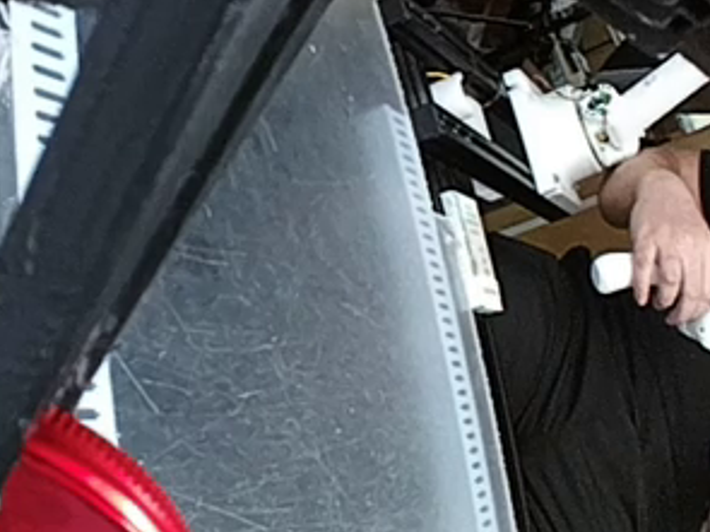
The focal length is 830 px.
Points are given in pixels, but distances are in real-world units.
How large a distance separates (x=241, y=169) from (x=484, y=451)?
310 millimetres

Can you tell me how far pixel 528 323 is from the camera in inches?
32.35

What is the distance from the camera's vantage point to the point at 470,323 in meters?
0.66

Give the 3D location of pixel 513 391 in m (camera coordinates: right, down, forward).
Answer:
(0.158, 0.123, 0.803)

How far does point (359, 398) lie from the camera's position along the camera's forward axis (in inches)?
18.34

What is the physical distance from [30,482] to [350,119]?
497 mm

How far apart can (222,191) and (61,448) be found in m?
0.33

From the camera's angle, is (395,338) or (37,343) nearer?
(37,343)

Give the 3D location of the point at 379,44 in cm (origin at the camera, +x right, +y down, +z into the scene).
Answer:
(2.3, -18.2, 67.1)

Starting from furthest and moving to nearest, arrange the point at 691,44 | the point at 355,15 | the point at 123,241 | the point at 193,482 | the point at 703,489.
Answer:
the point at 703,489 → the point at 355,15 → the point at 193,482 → the point at 691,44 → the point at 123,241

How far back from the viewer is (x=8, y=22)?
0.30 m

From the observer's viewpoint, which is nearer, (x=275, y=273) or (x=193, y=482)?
(x=193, y=482)

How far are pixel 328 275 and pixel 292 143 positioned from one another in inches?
3.19

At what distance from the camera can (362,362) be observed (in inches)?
19.03

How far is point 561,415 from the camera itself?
0.84 m

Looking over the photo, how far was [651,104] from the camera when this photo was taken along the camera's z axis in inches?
36.29

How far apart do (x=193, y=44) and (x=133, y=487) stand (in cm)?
5.3

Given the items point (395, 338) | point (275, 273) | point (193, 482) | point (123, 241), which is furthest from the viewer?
point (395, 338)

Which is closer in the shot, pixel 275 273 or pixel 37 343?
pixel 37 343

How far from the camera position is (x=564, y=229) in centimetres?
102.5

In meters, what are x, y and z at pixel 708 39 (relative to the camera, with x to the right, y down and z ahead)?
(0.042, -0.024, 0.088)

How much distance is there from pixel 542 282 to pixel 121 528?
0.81 m

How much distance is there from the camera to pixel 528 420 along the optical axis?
816 mm
